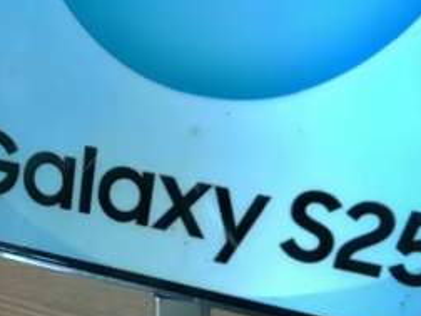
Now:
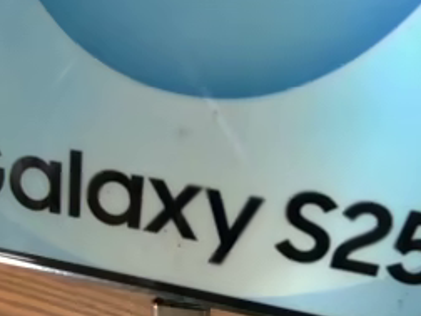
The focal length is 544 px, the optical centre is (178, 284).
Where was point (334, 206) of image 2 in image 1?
moved
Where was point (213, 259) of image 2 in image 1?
moved
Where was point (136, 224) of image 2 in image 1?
moved
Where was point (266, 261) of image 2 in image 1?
moved
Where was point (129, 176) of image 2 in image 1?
moved
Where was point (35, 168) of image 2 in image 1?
moved
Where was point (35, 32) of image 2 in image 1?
moved
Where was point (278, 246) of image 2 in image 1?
moved
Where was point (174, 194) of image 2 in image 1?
moved
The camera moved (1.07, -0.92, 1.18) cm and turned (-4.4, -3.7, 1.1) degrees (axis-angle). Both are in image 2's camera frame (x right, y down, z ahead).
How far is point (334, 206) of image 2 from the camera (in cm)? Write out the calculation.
Match in image 1: it moved, so can't triangulate
Depth ≈ 6.0 cm
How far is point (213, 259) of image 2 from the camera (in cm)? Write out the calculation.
Match in image 1: it moved, so can't triangulate
Depth ≈ 6.6 cm
